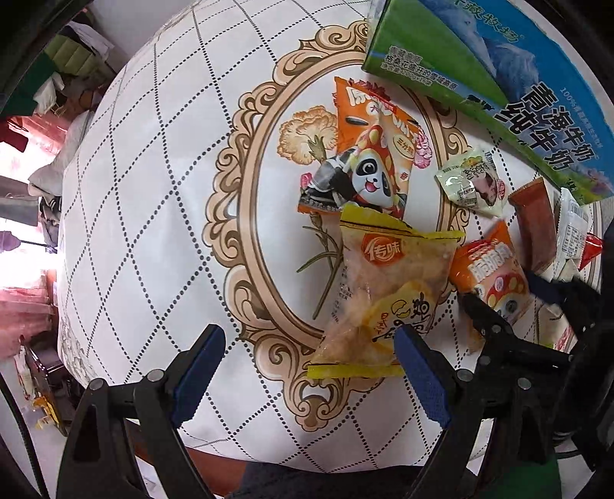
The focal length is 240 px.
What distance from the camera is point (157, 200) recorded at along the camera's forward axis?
0.457 feet

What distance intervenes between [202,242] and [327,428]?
17.8cm

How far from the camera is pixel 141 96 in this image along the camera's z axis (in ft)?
0.443

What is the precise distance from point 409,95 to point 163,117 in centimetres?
19.6

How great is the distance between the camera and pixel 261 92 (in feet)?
0.458

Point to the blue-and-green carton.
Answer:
[499,69]

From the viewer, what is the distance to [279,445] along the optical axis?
0.515 ft

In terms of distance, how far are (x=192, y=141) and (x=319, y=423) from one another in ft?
0.783

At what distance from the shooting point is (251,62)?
0.137 m

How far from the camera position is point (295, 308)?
0.507ft

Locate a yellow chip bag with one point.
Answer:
[383,292]

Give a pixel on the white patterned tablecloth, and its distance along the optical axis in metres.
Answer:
[153, 215], 0.141 metres

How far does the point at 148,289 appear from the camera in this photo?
0.478ft

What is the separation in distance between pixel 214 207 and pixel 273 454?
21.1 centimetres

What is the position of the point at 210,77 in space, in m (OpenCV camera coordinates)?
(-0.079, -0.146, 0.136)

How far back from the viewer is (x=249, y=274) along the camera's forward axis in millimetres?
152

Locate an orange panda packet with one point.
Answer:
(368,154)

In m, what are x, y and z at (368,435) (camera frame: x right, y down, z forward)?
(0.053, 0.157, 0.164)
